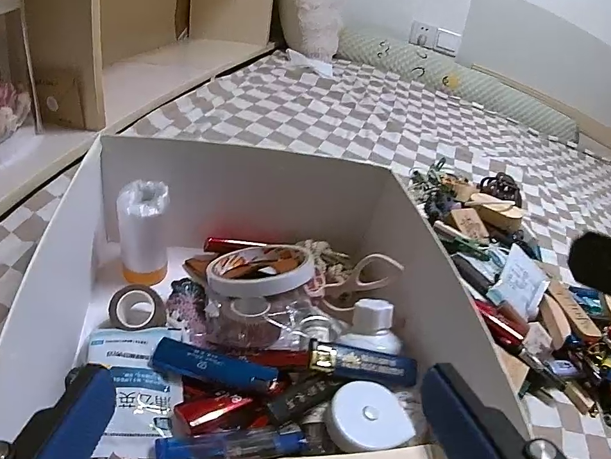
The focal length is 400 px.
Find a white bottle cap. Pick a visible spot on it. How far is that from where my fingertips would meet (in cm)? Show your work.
Where the fingertips would meet: pixel (264, 362), depth ≈ 13.1 cm
White bottle cap: pixel (373, 315), depth ≈ 27.7 cm
Forward = object depth − fingertip depth = 27.7 − 13.1 = 14.6 cm
Right of the fingertips ≈ 7.9 cm
Down from the fingertips ≈ 0.6 cm
Distance = √(forward² + right² + down²) = √(14.6² + 7.9² + 0.6²) = 16.6 cm
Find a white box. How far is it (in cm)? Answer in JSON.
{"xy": [224, 190], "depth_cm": 34.3}
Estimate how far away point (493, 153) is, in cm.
77.0
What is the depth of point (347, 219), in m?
0.371
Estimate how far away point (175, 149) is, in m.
0.313
